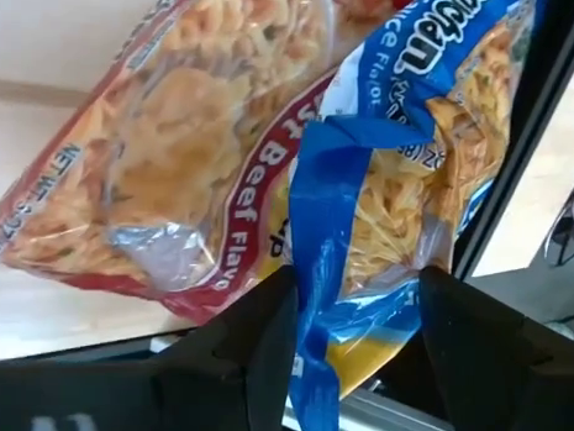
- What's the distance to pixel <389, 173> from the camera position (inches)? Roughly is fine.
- 4 in
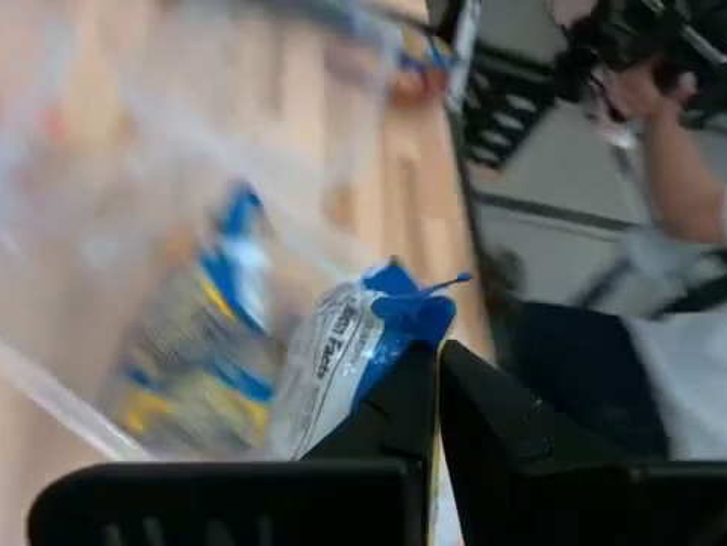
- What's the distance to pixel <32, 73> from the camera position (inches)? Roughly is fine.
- 22 in
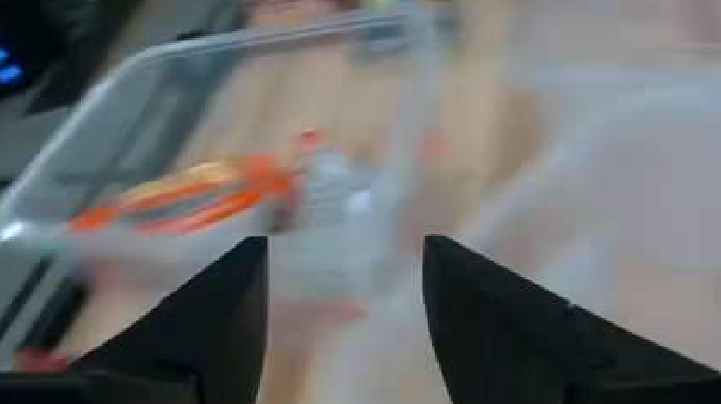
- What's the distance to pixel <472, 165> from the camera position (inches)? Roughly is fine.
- 18 in
